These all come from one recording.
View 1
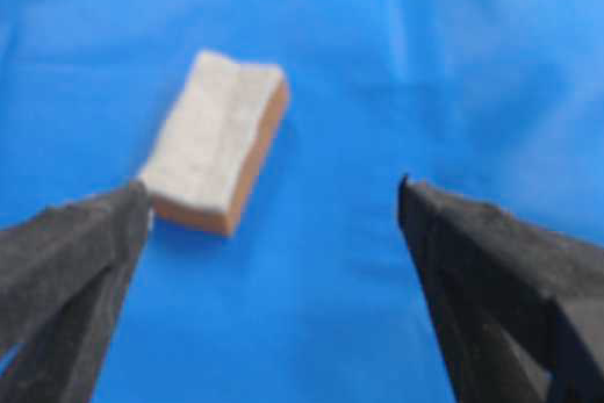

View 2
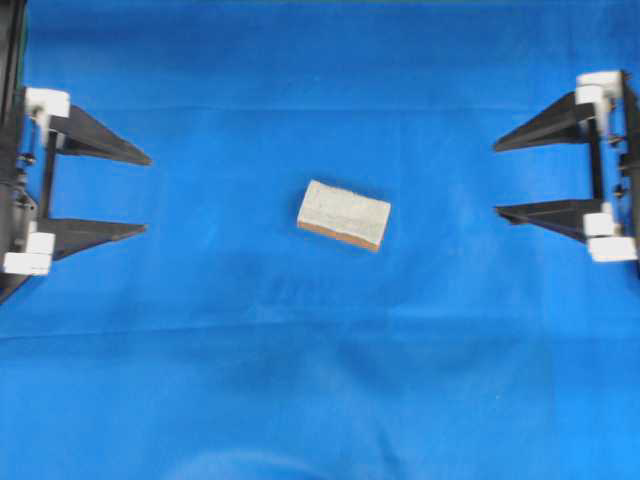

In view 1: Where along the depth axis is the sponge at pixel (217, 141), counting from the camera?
0.417 meters
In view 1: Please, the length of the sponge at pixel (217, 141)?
0.106 meters
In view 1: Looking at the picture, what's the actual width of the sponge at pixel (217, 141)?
0.062 meters
